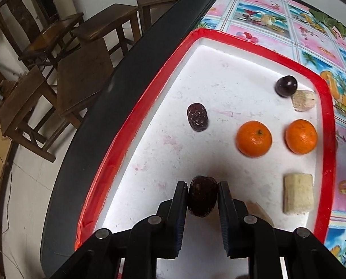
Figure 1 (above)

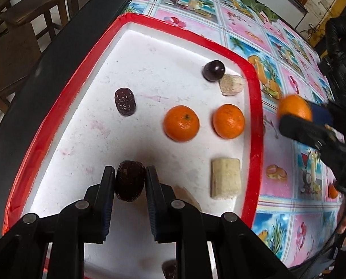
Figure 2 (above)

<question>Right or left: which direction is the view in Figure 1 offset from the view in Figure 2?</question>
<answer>left</answer>
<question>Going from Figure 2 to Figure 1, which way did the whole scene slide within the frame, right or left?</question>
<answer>right</answer>
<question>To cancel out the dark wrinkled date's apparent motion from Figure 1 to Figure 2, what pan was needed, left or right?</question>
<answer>left</answer>
